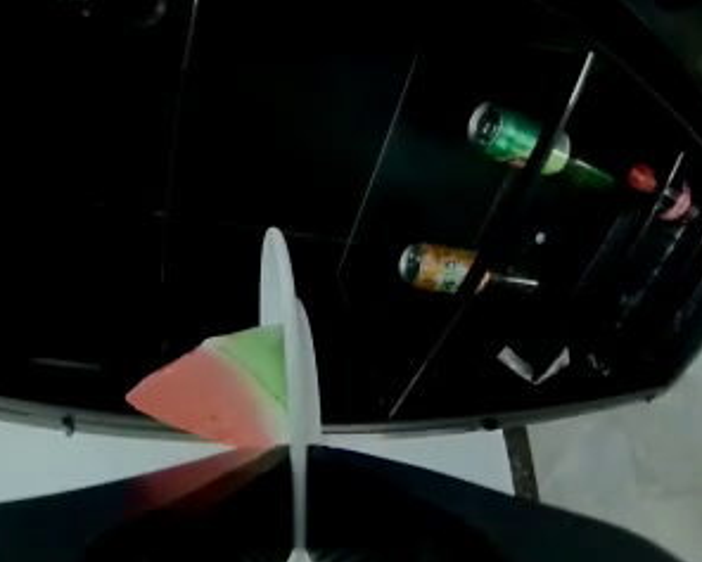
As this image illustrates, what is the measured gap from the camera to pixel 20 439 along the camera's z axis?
0.443 meters

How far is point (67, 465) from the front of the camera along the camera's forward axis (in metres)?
0.463

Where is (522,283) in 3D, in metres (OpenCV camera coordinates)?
(0.274, 0.004, 0.550)

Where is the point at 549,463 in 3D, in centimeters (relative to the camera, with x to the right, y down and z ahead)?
(49.7, 44.8, 78.8)

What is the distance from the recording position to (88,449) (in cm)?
49.2

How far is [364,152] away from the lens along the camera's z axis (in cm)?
41.9

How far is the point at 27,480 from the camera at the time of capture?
41.9 centimetres

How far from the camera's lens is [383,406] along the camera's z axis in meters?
0.319

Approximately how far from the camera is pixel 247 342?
0.347 ft

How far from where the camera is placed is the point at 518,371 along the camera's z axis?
413 mm

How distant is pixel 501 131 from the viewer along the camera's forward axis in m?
0.347

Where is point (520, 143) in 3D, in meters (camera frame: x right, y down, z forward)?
(0.183, -0.145, 0.356)

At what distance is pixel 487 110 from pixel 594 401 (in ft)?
1.332
